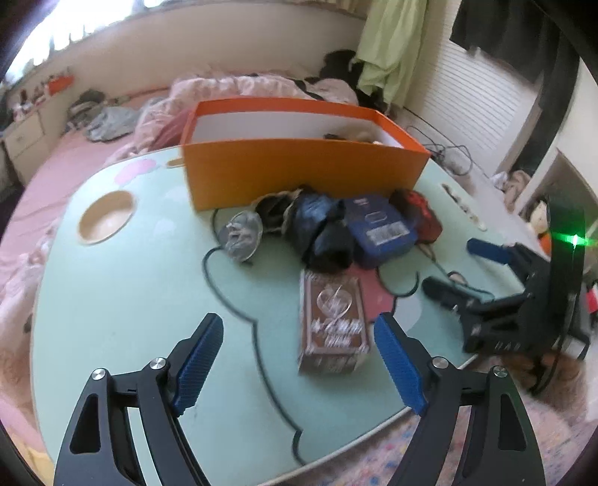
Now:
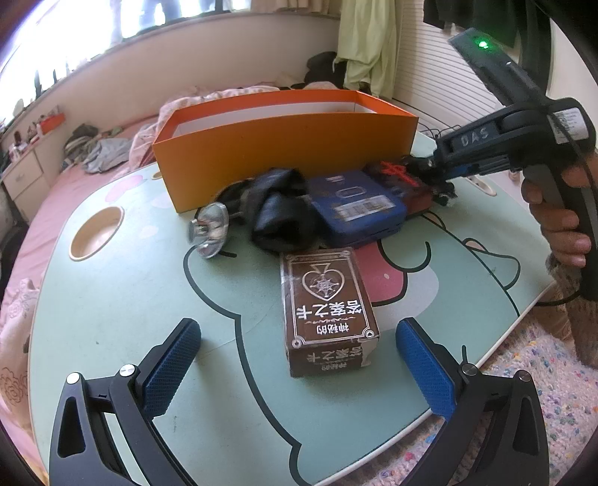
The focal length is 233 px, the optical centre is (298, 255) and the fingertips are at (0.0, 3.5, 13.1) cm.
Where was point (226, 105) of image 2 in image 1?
[251, 105]
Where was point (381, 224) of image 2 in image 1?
[397, 249]
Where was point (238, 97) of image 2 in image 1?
[265, 99]
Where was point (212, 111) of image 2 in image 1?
[235, 108]
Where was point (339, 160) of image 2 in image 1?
[361, 182]
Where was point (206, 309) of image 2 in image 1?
[224, 310]
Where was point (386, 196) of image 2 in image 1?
[403, 223]
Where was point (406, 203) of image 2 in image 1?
[419, 231]
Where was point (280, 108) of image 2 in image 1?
[306, 118]
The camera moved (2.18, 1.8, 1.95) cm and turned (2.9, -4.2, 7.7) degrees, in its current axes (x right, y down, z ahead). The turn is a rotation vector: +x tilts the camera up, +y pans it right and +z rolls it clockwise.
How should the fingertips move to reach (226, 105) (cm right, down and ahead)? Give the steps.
Same point in image 1: (251, 105)
Lens distortion: too large to triangulate
Estimated depth ≈ 22.4 cm
Right of the camera ≈ -8.5 cm
Down from the camera ≈ -17.6 cm
From the fingertips = (right, down, depth) − fingertips = (-8.5, -17.6, 22.4) − (0.0, 3.5, 13.1) = (-8.5, -21.1, 9.3) cm
If I closed now, would that point be between the fingertips? no
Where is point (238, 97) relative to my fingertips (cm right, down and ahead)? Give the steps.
Same point in image 1: (265, 99)
Lens distortion: too large to triangulate
Estimated depth ≈ 22.3 cm
Right of the camera ≈ -7.2 cm
Down from the camera ≈ -18.7 cm
From the fingertips = (right, down, depth) − fingertips = (-7.2, -18.7, 22.3) − (0.0, 3.5, 13.1) = (-7.2, -22.2, 9.2) cm
If I closed now, would that point be between the fingertips? no
